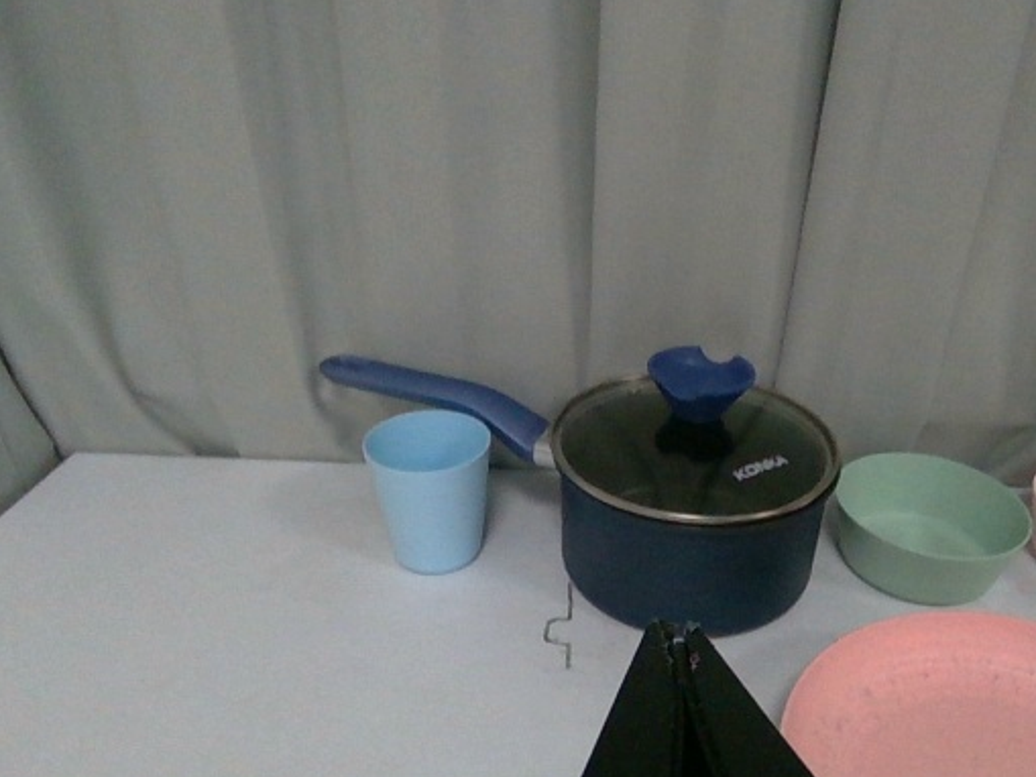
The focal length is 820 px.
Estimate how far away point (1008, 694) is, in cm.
42.1
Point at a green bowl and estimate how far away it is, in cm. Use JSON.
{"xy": [931, 527], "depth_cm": 55.9}
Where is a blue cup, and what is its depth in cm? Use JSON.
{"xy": [428, 517], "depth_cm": 48.3}
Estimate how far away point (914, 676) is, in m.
0.42
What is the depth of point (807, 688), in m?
0.39
